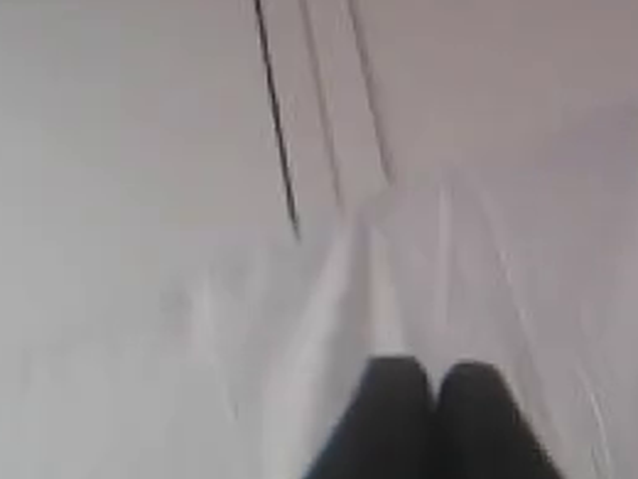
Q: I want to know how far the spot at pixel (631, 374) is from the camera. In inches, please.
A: 21.9 inches
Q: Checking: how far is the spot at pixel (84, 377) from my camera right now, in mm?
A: 692 millimetres
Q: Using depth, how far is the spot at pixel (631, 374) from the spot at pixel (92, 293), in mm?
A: 320 millimetres
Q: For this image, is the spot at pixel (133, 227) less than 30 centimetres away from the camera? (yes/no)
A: No
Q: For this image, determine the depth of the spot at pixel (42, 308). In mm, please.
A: 731 millimetres
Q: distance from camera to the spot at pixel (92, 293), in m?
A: 0.720 metres
